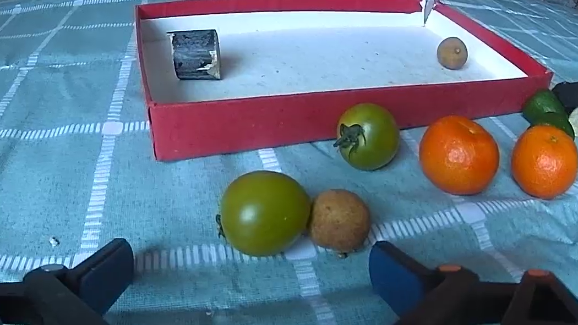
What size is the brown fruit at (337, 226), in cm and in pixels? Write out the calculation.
Actual span: about 2.5 cm
Edges: (329, 249), (350, 191)
Span in pixels = sqrt((350 - 329)^2 + (249 - 191)^2) = 62 px
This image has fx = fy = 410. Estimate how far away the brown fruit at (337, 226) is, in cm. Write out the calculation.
Distance from the camera = focal length * actual span / span in pixels = 410 * 2.5 / 62 = 16.5 cm
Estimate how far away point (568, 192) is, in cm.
19.6
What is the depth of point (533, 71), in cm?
29.3
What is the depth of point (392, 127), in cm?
20.6
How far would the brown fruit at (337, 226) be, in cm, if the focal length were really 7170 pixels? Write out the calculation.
Distance from the camera = focal length * actual span / span in pixels = 7170 * 2.5 / 62 = 289.1 cm
